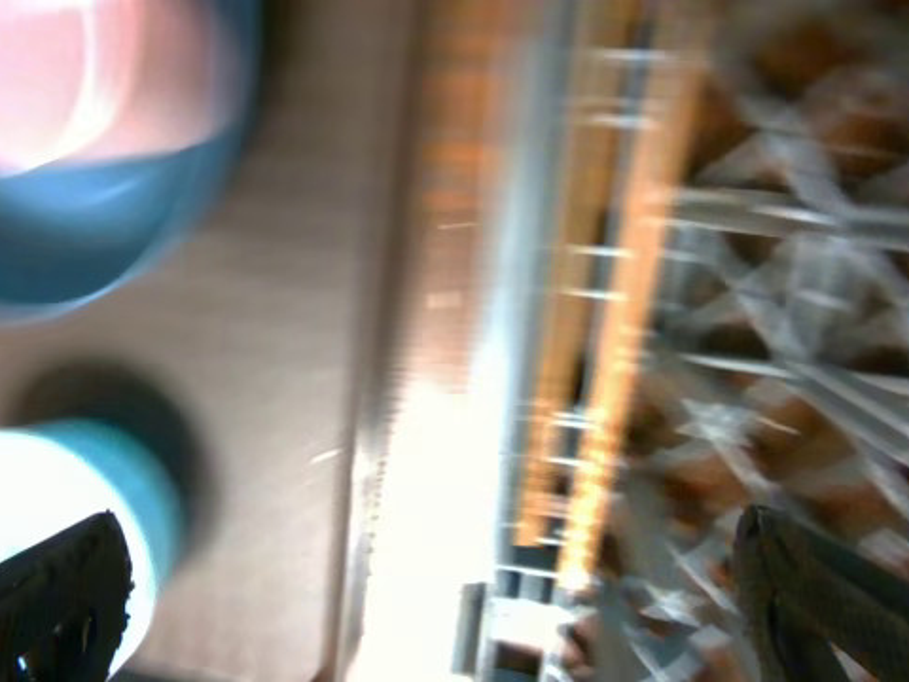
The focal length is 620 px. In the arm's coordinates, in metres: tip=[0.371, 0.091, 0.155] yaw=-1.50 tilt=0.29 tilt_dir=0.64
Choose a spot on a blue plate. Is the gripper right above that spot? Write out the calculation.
Blue plate: at (19, 245)
Where the gripper would land: (481, 350)
Error right in the picture ≈ -0.198 m
Error up in the picture ≈ 0.041 m
Picture right, in the arm's axes = (cos(yaw), sin(yaw)) = (cos(-1.50), sin(-1.50)) = (0.071, -0.997)
Picture up, in the arm's axes = (-sin(yaw), cos(yaw)) = (0.997, 0.071)
Move = error right × picture right + error up × picture up = -0.198 × (0.071, -0.997) + 0.041 × (0.997, 0.071) = (0.027, 0.200) m
Target = tip + move = (0.371, 0.091) + (0.027, 0.200) = (0.398, 0.291) m
Distance to move = √(0.027² + 0.200²) = 0.202 m
Lined up (within 0.02 m)? 0.202 ≥ 0.02, so no
